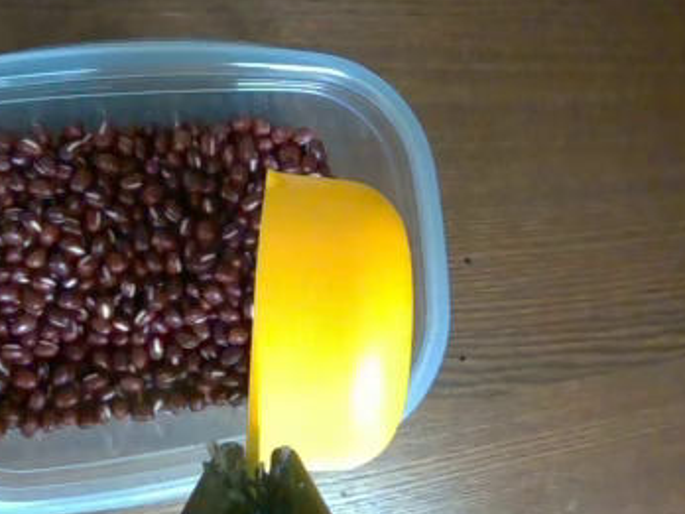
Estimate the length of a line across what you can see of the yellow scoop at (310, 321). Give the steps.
Actual span ≈ 2.9 cm
Edge pixels: (255, 318), (412, 328)
Span in the image = √((412 - 255)² + (328 - 318)²) = 157 px
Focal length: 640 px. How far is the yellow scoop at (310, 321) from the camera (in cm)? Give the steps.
Distance = focal length × actual span / span in the image = 640 × 2.9 / 157 = 11.8 cm
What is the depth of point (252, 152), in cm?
20.8
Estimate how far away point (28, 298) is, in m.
0.184
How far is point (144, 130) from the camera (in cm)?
19.9
